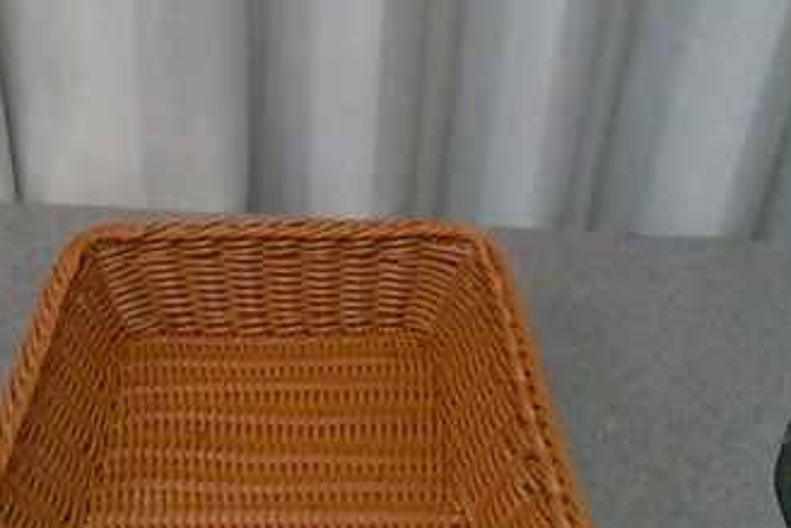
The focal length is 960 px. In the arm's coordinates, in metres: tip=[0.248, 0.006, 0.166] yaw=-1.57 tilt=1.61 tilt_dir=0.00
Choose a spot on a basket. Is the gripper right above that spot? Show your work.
Basket: at (261, 478)
Going straight down, the gripper lands: below the image
Error right in the image ≈ -0.023 m
Error up in the image ≈ 0.268 m
Image right, in the arm's axes = (cos(yaw), sin(yaw)) = (cos(-1.57), sin(-1.57)) = (0.001, -1.000)
Image up, in the arm's axes = (-sin(yaw), cos(yaw)) = (1.000, 0.001)
Move = error right × image right + error up × image up = -0.023 × (0.001, -1.000) + 0.268 × (1.000, 0.001) = (0.268, 0.023) m
New position = tip + move = (0.248, 0.006) + (0.268, 0.023) = (0.516, 0.029) m
Length of the move = √(0.268² + 0.023²) = 0.269 m
Lined up (within 0.02 m)? 0.269 ≥ 0.02, so no
